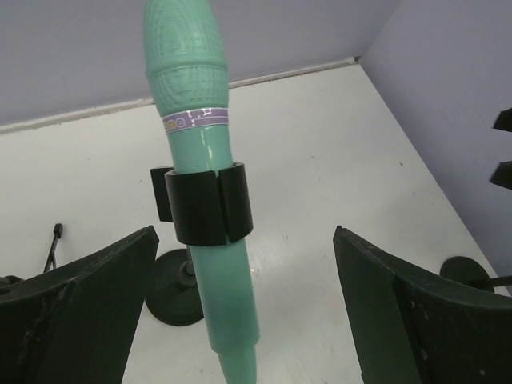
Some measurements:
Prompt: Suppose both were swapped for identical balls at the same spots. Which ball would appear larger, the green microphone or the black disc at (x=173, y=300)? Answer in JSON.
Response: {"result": "the green microphone"}

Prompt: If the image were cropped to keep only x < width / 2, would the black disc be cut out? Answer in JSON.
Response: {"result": "no"}

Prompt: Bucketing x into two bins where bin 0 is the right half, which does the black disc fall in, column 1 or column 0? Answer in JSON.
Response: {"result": "column 1"}

